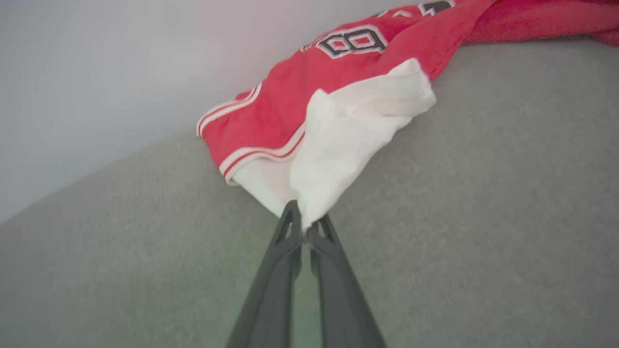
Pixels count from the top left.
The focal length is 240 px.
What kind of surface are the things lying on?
A plain grey flat surface.

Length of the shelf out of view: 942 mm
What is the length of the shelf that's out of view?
The shelf is 942 mm long.

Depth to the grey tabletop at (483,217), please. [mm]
142

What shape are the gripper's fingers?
They are long and narrow, tapering to thin tips.

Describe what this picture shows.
A dark two-fingered gripper reaches toward a white piece of cloth next to a red garment with white trim and numbers on it.

